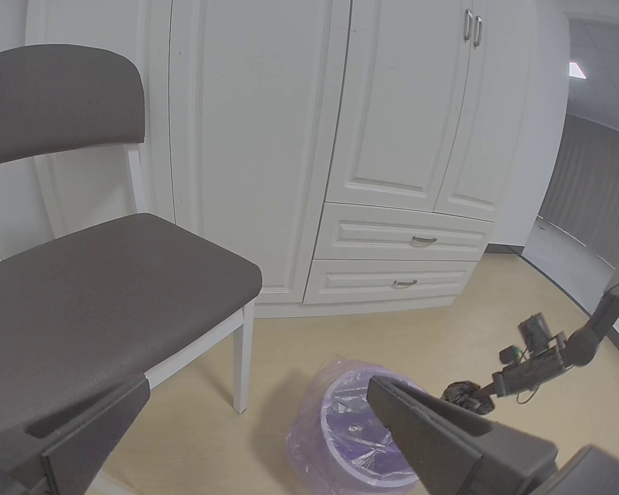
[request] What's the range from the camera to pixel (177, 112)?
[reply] I'd say 0.452 m.
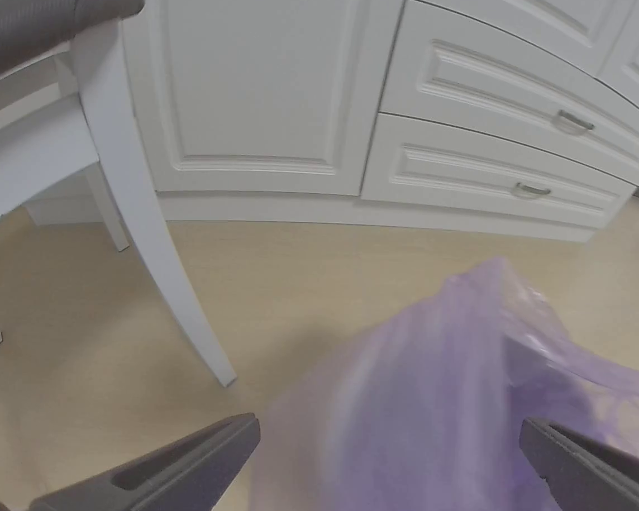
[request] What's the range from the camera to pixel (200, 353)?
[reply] I'd say 0.312 m.
